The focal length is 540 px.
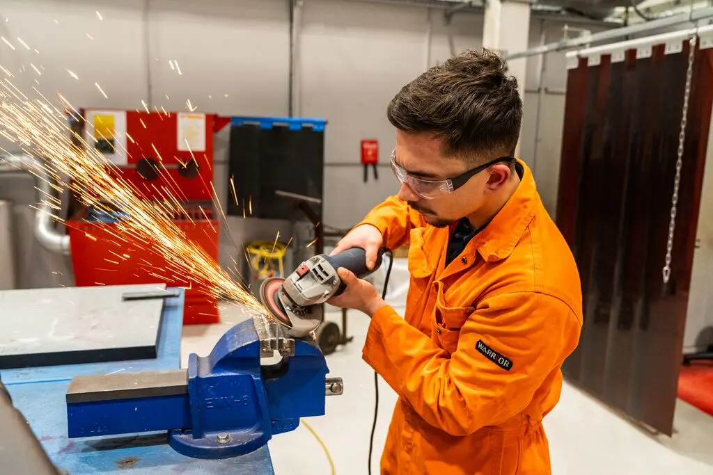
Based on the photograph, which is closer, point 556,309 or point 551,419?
point 556,309

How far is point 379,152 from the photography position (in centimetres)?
530

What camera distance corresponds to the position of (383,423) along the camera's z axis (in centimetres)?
314

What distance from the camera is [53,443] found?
1.24 m

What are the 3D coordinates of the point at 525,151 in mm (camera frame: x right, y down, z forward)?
(1756, -898, 5602)

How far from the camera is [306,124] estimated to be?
4.54 m

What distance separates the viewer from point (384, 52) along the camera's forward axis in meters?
5.12

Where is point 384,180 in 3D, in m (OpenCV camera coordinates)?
(0.28, -0.57, 5.35)

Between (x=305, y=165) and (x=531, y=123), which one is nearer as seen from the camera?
(x=305, y=165)

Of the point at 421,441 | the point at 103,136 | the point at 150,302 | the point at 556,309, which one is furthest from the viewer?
the point at 103,136

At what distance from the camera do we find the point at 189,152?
163 inches

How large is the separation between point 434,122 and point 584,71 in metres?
2.79

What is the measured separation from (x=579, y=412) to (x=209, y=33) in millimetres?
4096

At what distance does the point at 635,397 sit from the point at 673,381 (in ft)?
0.98

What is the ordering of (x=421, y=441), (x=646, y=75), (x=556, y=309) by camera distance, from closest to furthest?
(x=556, y=309) < (x=421, y=441) < (x=646, y=75)

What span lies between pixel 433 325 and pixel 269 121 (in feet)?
11.6

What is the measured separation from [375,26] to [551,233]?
14.2ft

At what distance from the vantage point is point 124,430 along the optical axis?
1206 millimetres

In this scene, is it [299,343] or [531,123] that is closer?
[299,343]

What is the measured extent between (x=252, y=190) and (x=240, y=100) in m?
0.82

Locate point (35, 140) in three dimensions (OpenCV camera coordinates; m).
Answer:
(-2.62, -0.80, 4.41)

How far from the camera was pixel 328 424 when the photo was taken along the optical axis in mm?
3076

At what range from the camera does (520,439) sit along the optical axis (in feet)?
4.25
